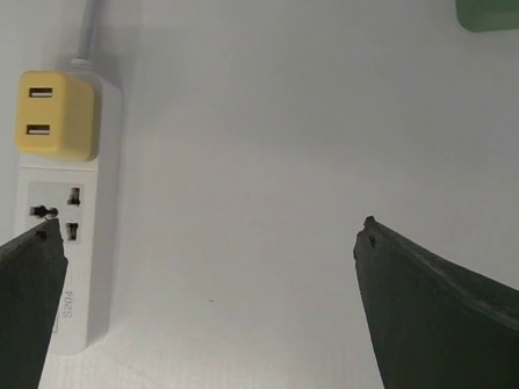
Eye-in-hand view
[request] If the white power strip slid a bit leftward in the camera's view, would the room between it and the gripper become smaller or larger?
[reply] larger
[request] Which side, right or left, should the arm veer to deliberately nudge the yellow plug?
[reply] left
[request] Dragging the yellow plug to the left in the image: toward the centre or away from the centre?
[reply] away from the centre
